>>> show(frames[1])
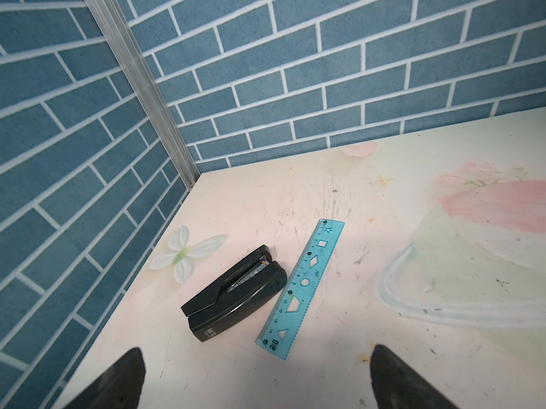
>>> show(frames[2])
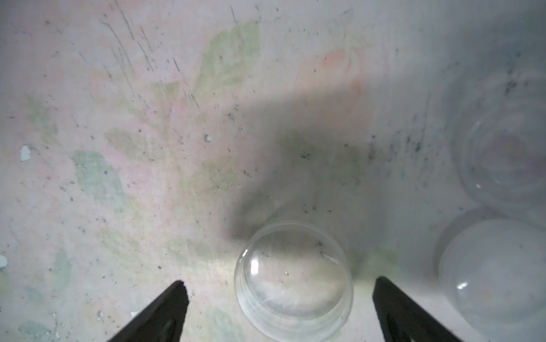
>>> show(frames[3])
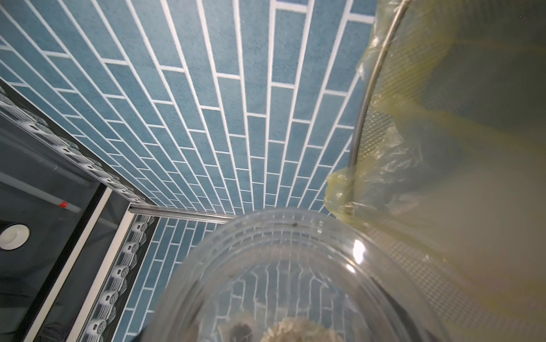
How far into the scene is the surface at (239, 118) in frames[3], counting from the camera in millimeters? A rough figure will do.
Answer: 351 mm
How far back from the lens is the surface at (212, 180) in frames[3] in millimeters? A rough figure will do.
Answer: 567 mm
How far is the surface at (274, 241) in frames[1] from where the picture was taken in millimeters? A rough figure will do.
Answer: 281 mm
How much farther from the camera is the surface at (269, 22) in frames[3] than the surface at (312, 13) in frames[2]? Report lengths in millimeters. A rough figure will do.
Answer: 122 mm
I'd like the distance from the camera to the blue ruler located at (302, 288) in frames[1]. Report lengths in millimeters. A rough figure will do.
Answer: 223 mm
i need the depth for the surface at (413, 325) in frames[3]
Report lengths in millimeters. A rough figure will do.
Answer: 65 mm
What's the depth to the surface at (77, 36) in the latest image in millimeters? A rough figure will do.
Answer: 258 mm
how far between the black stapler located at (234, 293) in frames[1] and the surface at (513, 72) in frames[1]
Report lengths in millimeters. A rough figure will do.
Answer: 475 mm
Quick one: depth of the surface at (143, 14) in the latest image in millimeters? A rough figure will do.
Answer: 229 mm
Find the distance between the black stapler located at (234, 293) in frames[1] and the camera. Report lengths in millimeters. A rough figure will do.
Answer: 209 mm
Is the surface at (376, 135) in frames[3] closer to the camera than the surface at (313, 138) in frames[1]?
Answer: yep
